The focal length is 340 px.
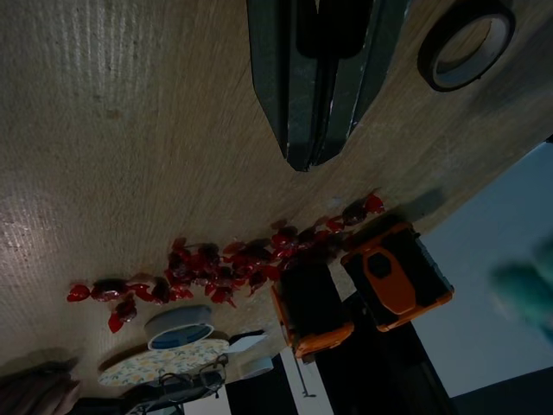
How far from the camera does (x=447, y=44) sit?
17.2 cm

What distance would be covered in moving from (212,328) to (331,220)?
20.5cm

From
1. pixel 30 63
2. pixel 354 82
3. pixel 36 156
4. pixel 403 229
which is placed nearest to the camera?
pixel 354 82

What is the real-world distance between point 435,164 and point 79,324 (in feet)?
1.181

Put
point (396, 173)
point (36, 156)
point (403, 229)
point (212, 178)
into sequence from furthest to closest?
point (403, 229) → point (396, 173) → point (212, 178) → point (36, 156)

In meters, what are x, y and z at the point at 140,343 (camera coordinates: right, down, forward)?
(-0.174, 0.170, 0.437)

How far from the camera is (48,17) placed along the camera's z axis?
4.60 inches

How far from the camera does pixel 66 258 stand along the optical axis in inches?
9.20

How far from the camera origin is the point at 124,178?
0.190m

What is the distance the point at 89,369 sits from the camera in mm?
461

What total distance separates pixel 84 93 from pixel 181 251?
15.1 centimetres

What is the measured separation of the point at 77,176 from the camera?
0.178 metres

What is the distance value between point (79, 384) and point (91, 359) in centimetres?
2.9

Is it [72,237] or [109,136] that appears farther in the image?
[72,237]

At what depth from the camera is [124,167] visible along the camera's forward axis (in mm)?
183

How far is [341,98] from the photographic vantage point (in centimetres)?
7.4

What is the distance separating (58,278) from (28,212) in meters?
0.085

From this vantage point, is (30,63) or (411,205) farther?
(411,205)

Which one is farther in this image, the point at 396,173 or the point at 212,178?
the point at 396,173

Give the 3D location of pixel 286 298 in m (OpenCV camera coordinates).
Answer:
(0.009, 0.090, 0.351)

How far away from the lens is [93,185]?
0.186 meters

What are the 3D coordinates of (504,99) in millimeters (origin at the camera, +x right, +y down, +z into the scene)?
(162, -79, 245)

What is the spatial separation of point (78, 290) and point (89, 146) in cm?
15.3
